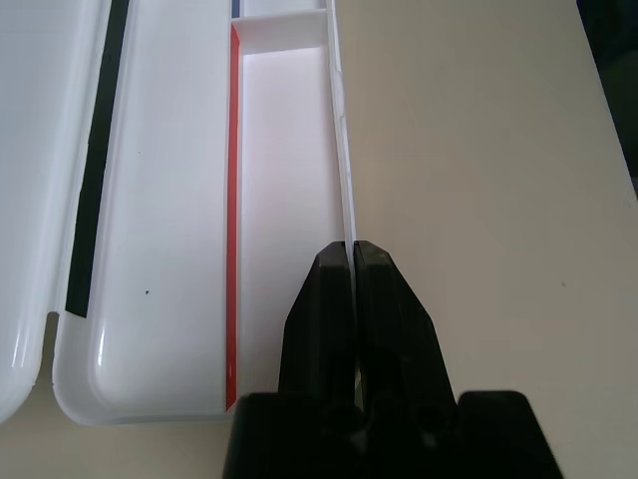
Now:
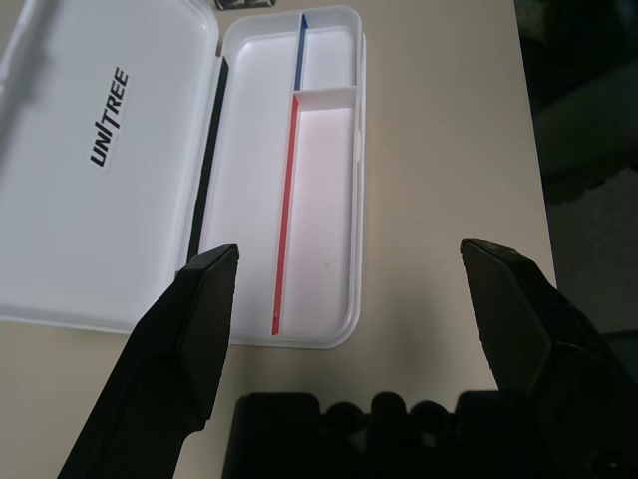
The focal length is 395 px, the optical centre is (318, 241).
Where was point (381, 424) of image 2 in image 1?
on the gripper
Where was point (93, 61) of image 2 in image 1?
out of view
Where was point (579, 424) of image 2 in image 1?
on the gripper
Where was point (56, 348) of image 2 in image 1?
out of view
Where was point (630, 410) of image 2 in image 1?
on the gripper
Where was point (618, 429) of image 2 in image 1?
on the gripper
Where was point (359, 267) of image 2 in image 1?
hidden
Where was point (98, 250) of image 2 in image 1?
out of view
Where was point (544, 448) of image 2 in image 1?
on the gripper
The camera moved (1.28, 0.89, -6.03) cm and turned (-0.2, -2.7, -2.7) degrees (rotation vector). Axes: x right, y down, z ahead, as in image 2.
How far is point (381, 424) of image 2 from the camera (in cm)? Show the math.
Same point in image 1: it moves with the camera, so can't triangulate
Depth by eye ≈ 6.1 cm
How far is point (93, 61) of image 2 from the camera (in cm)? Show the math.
Same point in image 1: out of view, so can't triangulate
Depth by eye ≈ 18.0 cm
